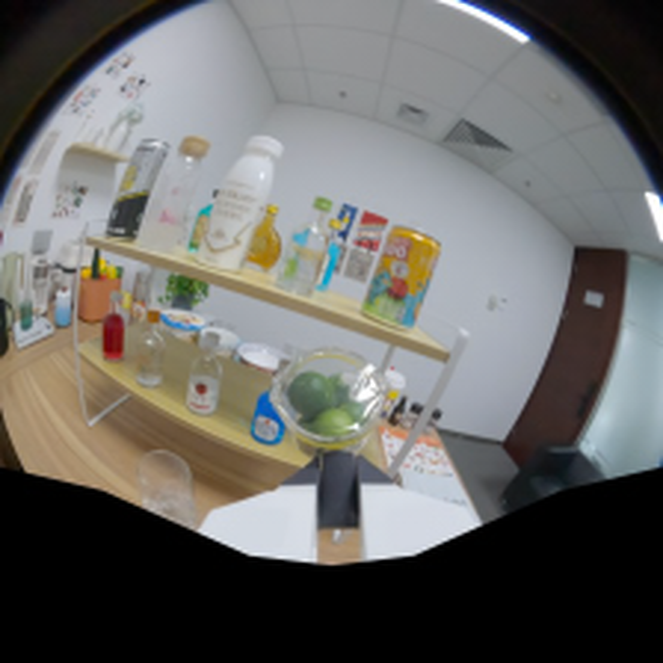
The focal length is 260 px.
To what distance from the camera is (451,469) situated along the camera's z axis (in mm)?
569

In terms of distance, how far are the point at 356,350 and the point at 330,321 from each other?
193.6cm

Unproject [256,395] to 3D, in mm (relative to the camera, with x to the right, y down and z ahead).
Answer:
(-110, 90, 357)

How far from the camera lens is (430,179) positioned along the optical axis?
178.6 cm

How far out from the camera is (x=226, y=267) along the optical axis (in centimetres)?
22.8

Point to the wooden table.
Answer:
(60, 406)

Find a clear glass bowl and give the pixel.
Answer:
(330, 401)

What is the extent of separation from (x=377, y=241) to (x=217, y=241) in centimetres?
188.6

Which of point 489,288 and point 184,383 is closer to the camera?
point 184,383

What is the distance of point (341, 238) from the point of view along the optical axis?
6.332 feet

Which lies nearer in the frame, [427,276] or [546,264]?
[427,276]

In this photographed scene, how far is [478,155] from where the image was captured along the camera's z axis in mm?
1528

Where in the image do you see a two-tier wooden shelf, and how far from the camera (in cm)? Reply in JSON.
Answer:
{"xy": [282, 297], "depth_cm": 21.1}

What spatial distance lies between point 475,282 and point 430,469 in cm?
191.0

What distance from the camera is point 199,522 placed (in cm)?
24.8

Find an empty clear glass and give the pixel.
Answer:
[167,483]

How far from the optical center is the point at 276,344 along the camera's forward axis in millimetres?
2138

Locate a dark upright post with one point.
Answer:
(338, 492)

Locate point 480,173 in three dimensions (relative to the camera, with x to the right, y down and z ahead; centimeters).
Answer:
(138.4, -148.9, 173.5)

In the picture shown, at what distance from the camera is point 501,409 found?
225.4 cm

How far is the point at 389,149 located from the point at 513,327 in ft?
6.535
